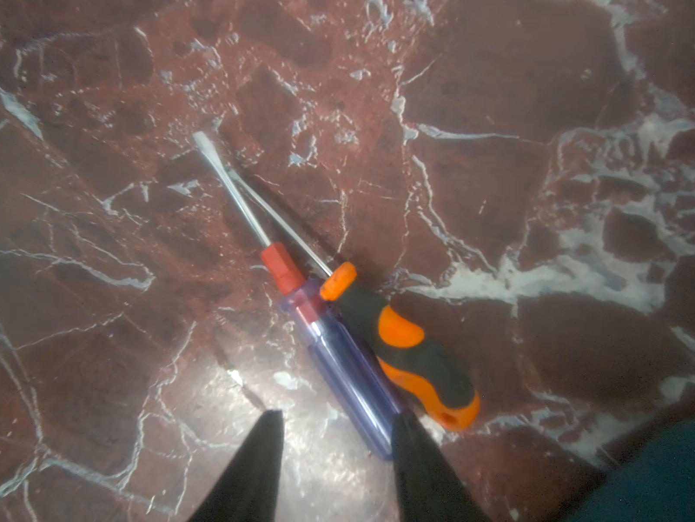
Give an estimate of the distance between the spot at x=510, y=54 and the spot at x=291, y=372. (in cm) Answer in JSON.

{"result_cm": 17.6}

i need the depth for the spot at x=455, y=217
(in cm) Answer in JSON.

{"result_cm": 14.1}

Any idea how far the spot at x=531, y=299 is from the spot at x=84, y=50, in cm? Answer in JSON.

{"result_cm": 25.9}

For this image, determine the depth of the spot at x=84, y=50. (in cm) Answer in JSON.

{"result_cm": 15.1}

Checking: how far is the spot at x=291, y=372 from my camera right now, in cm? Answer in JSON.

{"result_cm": 14.6}

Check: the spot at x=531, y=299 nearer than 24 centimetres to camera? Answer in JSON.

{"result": true}

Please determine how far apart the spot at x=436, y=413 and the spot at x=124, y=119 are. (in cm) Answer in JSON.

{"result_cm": 20.3}

